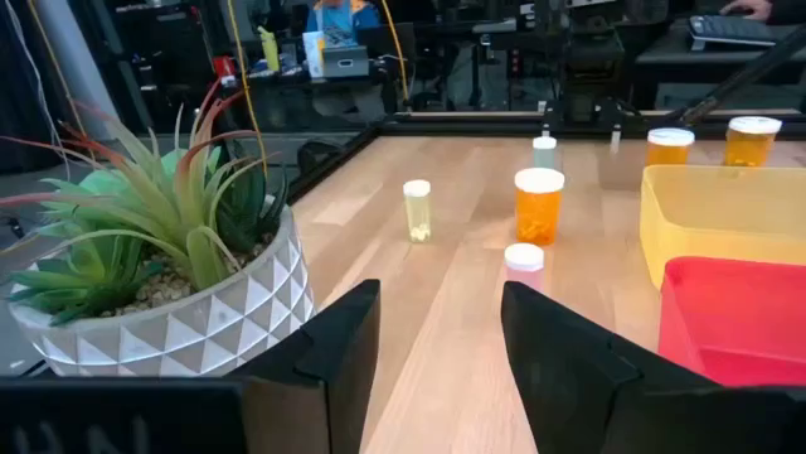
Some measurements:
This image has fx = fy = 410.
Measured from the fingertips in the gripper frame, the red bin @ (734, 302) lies 20 centimeters right, 7 centimeters down and 13 centimeters forward.
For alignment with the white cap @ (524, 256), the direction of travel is right.
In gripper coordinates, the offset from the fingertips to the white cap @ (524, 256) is 7 centimeters right, 6 centimeters down and 17 centimeters forward.
